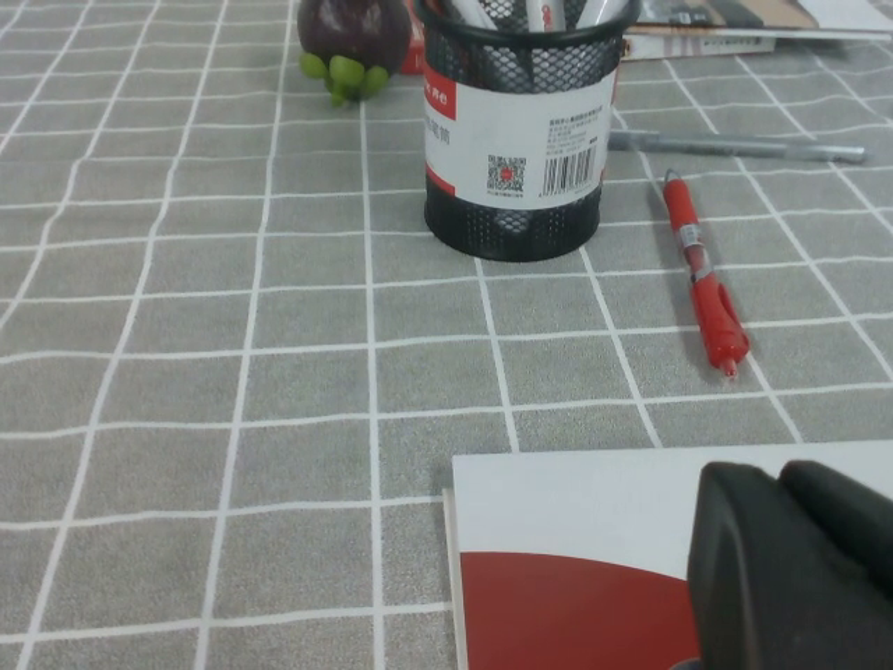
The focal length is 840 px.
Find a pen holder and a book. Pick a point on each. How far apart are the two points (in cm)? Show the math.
Pen holder: pixel (519, 101), depth ≈ 32.7 cm
Book: pixel (568, 543), depth ≈ 25.7 cm
Gap across the image ≈ 15.5 cm
Depth gap = 32.7 − 25.7 = 7.0 cm
Distance = √(gap across the image² + depth gap²) = √(15.5² + 7.0²) = 17.0 cm
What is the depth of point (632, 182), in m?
0.426
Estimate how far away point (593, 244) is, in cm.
38.5
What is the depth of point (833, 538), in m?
0.090
